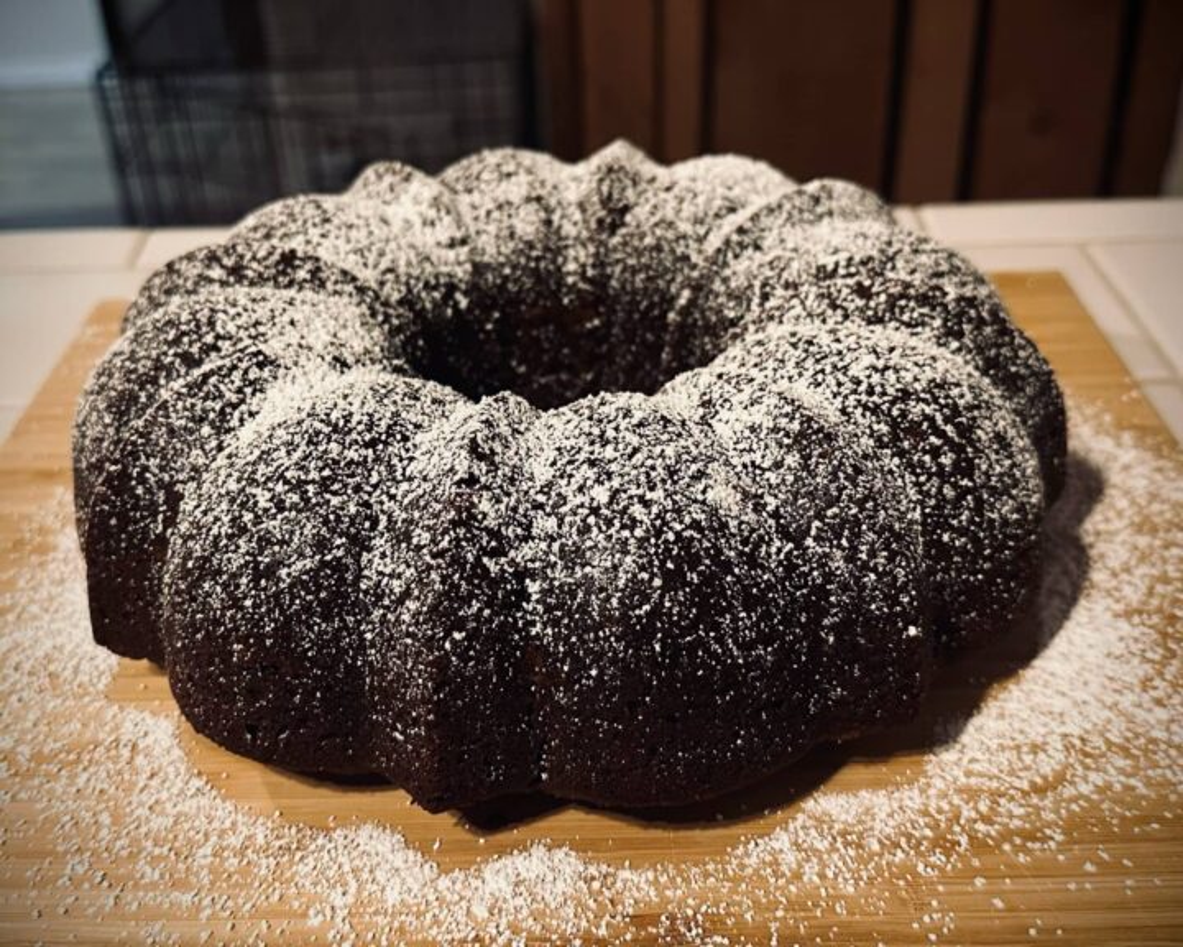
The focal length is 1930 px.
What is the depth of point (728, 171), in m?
0.616
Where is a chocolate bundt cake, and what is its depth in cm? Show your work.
Position in the image: (559, 472)
Edge pixels: (82, 505), (1060, 448)
Apparent size = √((1060 - 82)² + (505 - 448)²) = 980 px
Physical size ≈ 25.0 cm
Distance from the camera = focal length · physical size / apparent size = 1930 · 25.0 / 980 = 49.2 cm
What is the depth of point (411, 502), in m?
0.476
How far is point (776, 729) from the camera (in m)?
0.477
